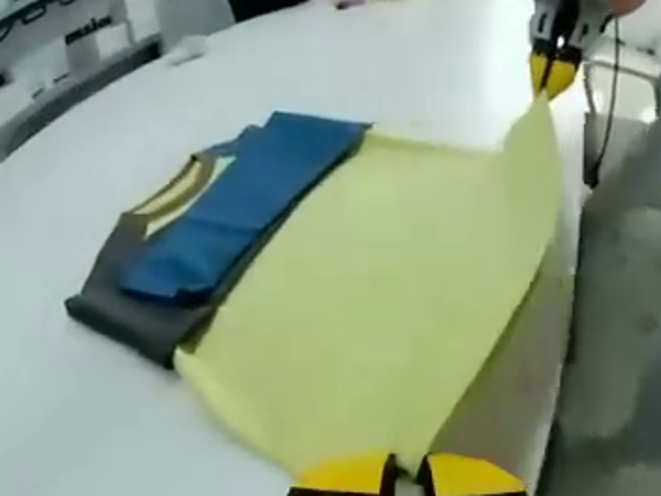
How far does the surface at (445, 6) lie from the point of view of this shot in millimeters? 1236
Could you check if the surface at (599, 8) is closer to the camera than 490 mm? Yes
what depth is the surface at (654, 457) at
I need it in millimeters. 114
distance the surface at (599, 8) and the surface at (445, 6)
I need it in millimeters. 1165
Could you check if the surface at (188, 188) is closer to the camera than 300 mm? No
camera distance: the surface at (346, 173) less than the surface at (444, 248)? No
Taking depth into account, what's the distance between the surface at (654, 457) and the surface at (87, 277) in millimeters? 453
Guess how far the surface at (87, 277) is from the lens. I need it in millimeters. 344
